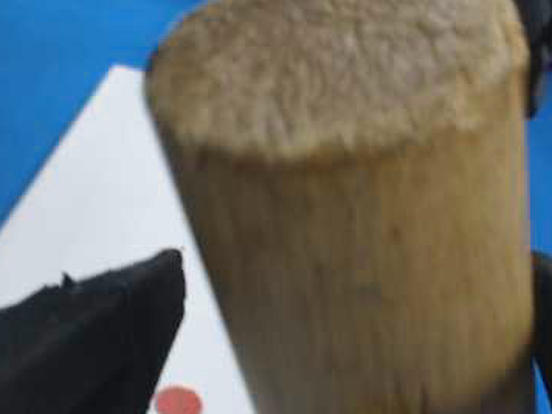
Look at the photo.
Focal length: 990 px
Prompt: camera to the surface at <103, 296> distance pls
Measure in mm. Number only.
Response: 137

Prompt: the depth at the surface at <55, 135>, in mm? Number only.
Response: 568

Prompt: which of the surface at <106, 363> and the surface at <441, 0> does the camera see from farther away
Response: surface at <106, 363>

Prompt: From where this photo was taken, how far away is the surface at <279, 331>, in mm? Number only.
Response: 112

